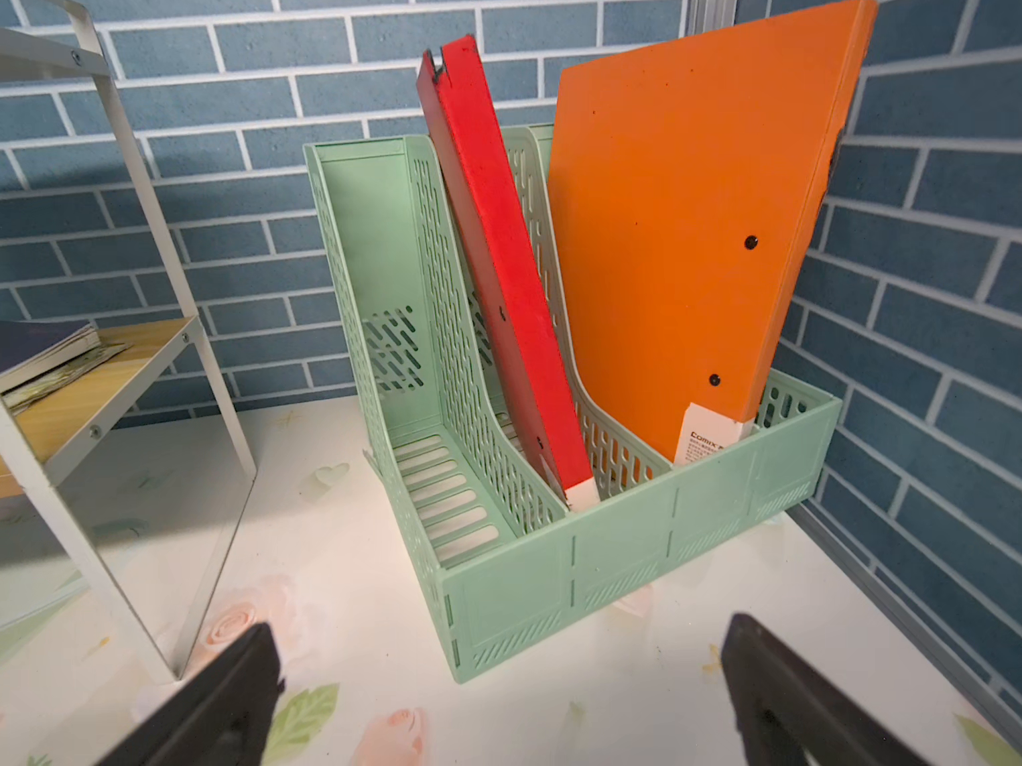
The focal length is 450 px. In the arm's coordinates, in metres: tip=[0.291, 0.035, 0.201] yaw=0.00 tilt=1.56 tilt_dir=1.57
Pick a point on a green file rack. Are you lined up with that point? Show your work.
Green file rack: pixel (535, 587)
Spot straight below the gripper: below the image
Gap right in the image ≈ 0.016 m
Gap up in the image ≈ 0.126 m
Image right, in the arm's axes = (cos(yaw), sin(yaw)) = (cos(0.00), sin(0.00)) = (1.000, 0.000)
Image up, in the arm's axes = (-sin(yaw), cos(yaw)) = (0.000, 1.000)
Move = gap right * image right + gap up * image up = 0.016 * (1.000, 0.000) + 0.126 * (0.000, 1.000) = (0.016, 0.126) m
New position = tip + move = (0.291, 0.035) + (0.016, 0.126) = (0.307, 0.161) m
Length of the move = sqrt(0.016^2 + 0.126^2) = 0.127 m
Lined up (within 0.02 m)? 0.127 >= 0.02, so no
